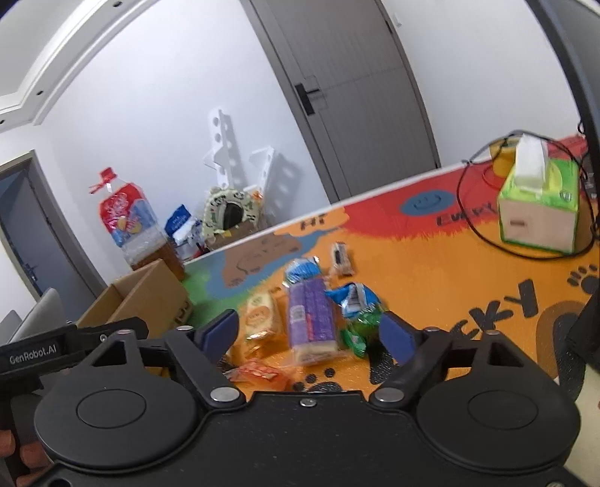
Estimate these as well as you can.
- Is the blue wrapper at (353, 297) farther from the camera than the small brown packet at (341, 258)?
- No
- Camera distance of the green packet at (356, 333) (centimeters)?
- 22.5 cm
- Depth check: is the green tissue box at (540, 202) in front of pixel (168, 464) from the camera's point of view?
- No
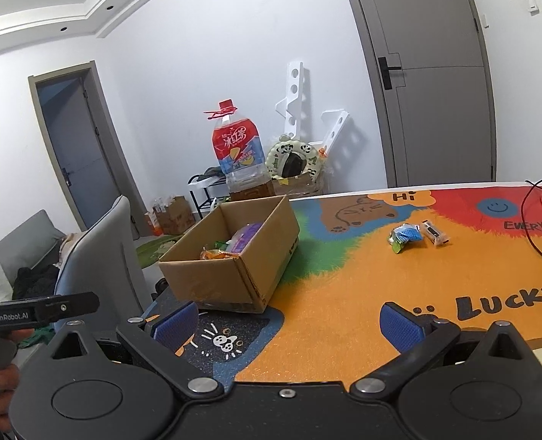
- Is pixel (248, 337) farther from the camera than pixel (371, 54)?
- No
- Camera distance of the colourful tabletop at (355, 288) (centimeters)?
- 39.0 cm
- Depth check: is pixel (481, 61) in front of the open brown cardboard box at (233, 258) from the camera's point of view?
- No
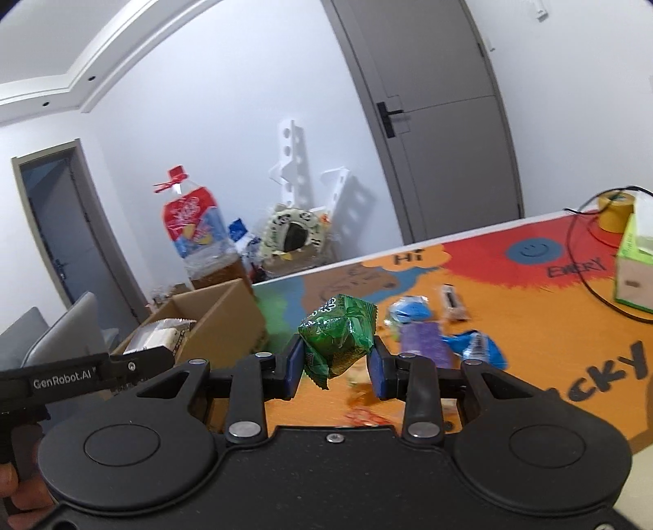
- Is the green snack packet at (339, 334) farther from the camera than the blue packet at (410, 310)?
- No
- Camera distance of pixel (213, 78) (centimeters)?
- 171.6 cm
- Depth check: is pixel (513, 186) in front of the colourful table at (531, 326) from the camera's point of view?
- No
